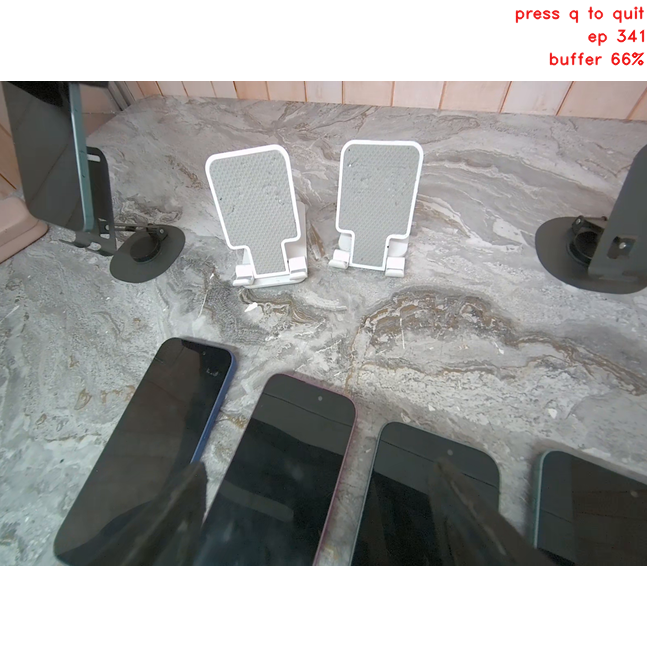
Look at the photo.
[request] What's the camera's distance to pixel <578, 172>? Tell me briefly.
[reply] 0.297 meters or so.
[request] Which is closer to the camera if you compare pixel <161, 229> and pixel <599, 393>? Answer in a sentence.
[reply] That's pixel <599, 393>.
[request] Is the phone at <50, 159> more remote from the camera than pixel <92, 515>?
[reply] yes
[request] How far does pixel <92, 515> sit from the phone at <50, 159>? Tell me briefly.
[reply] 0.260 meters or so.
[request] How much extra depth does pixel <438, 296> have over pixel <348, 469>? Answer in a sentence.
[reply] I'd say 0.057 meters.
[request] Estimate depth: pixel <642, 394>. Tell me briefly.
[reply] 0.187 meters, roughly.
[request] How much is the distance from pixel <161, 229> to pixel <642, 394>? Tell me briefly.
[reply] About 0.437 meters, straight-line.
